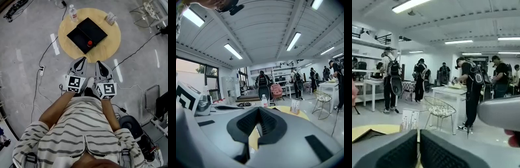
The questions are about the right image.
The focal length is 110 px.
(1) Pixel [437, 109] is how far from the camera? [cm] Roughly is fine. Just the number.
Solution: 185
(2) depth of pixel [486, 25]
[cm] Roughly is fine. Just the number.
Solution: 359
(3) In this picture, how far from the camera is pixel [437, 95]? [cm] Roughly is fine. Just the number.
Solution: 220
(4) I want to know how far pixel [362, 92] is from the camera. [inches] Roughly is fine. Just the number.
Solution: 117
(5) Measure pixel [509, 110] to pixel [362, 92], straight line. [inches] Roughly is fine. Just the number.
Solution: 144
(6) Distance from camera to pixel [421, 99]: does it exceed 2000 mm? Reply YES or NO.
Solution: YES
